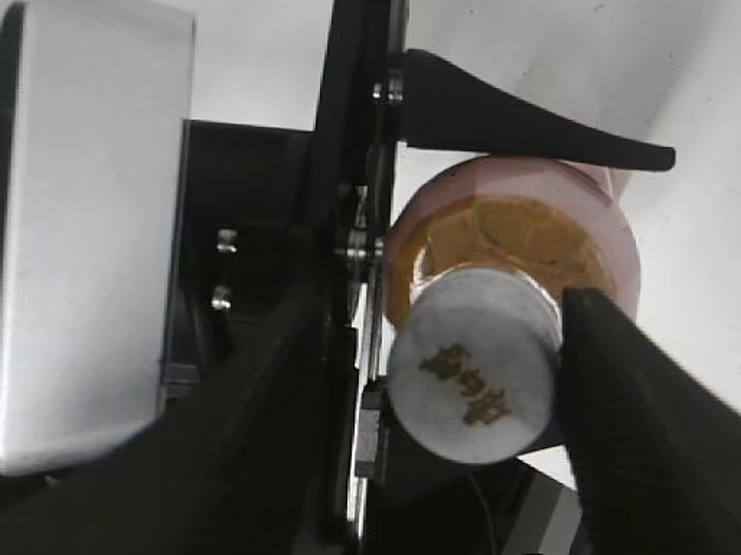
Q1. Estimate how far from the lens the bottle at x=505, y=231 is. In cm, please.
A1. About 16.2 cm from the camera.

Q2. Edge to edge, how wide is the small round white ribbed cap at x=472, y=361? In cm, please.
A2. Somewhere near 2.8 cm.

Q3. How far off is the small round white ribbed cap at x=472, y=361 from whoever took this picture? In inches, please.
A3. It's about 4.7 in away.

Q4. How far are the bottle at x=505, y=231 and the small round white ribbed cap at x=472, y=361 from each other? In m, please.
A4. About 0.048 m, straight-line.

